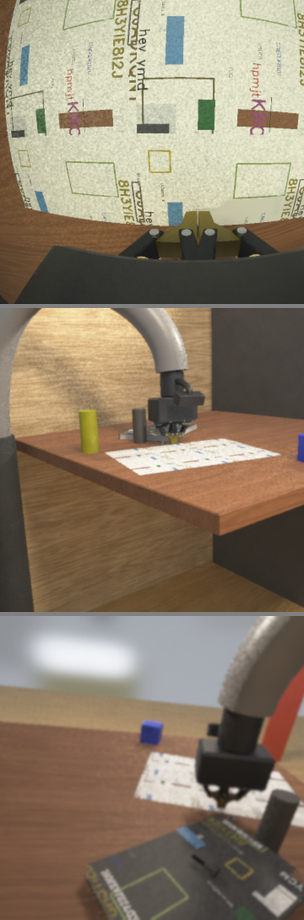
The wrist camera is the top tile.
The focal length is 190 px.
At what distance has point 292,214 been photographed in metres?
0.095

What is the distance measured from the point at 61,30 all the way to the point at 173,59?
7.4 centimetres

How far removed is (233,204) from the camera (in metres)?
0.100

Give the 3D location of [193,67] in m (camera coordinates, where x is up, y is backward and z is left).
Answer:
(0.041, -0.085, -0.019)

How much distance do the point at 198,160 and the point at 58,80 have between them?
9.4 centimetres

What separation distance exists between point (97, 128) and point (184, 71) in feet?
0.180

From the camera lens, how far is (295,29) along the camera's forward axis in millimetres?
67

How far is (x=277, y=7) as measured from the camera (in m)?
0.065

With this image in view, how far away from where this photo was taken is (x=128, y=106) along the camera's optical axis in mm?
96

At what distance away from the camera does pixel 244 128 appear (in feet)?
0.288

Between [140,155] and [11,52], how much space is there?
12.5 cm

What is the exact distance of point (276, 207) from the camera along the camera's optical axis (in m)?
0.096

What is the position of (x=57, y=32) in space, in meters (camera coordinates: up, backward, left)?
(0.071, -0.092, 0.063)

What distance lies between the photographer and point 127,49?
0.291 ft

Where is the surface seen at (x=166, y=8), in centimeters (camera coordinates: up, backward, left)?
(7.4, -7.9, -0.3)

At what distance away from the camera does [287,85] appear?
77 millimetres
